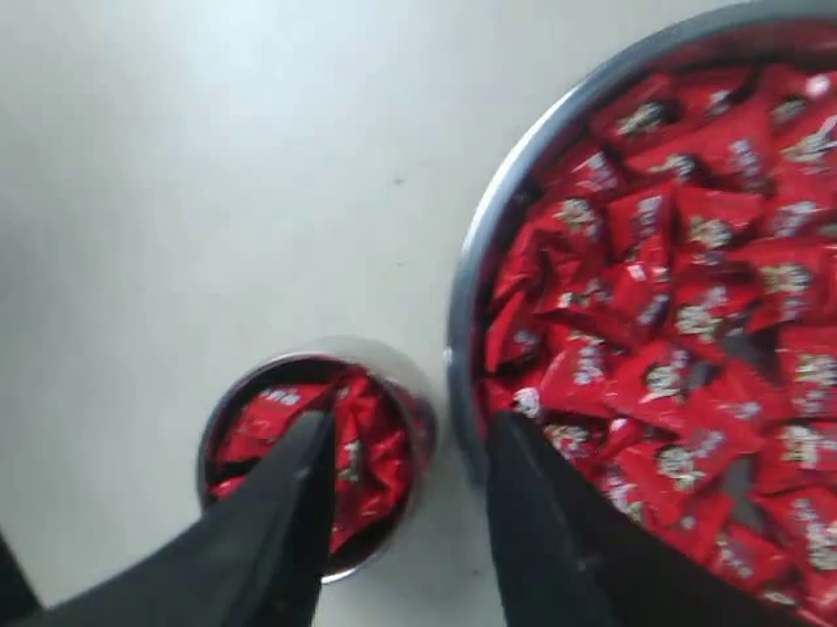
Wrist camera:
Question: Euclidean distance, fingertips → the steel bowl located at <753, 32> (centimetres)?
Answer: 19.9 cm from the fingertips.

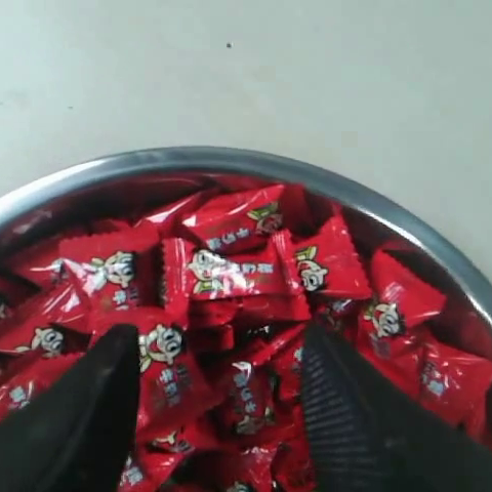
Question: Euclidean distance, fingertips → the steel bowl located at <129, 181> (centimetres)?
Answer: 6.9 cm from the fingertips.

